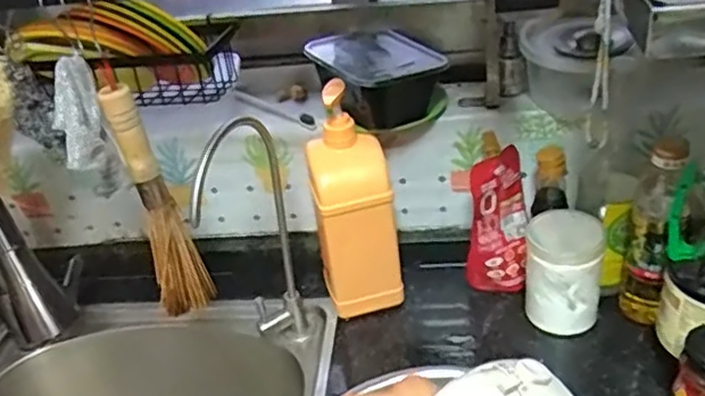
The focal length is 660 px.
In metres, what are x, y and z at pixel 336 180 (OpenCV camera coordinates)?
(-0.019, -0.020, 0.745)

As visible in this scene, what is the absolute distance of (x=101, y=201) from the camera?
0.898 m

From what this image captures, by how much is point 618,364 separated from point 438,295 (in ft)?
0.765

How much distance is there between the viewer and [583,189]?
76.8cm

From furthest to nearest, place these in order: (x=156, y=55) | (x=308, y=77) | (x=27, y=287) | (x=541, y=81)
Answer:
(x=308, y=77)
(x=541, y=81)
(x=156, y=55)
(x=27, y=287)

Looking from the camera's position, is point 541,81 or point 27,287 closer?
point 27,287

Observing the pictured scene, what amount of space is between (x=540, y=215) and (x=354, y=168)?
22.2 centimetres

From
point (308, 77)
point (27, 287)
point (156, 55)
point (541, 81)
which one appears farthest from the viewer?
point (308, 77)

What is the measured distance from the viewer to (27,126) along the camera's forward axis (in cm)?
60.8

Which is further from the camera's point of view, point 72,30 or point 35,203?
point 35,203

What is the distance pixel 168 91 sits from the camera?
29.34 inches

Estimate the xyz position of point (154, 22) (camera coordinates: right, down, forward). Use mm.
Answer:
(-198, -175, 662)

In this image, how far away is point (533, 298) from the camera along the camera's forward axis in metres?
0.772

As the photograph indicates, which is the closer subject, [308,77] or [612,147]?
[612,147]

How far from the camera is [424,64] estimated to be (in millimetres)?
739

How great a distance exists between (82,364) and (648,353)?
27.80 inches

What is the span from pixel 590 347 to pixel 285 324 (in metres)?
0.357

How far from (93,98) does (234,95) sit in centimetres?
28.4

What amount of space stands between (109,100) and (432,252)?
45.3cm

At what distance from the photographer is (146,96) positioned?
73.6cm

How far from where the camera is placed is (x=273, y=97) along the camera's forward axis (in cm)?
88.1

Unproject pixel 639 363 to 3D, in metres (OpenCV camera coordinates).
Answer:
(0.311, 0.179, 0.717)

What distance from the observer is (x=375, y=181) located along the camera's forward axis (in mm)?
742
